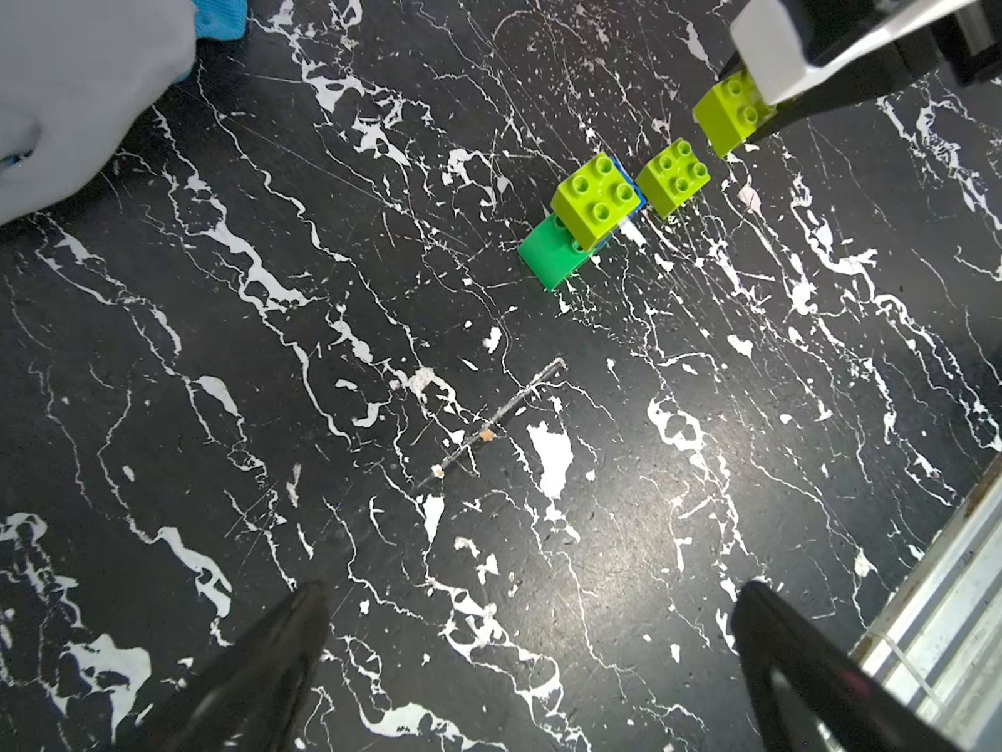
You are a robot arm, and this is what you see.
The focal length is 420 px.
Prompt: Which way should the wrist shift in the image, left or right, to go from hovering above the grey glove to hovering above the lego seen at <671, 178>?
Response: Right.

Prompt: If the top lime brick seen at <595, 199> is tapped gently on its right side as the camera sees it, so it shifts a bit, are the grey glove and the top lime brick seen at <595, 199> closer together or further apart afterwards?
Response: Closer together.

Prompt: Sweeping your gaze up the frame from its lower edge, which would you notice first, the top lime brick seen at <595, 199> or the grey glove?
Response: The top lime brick.

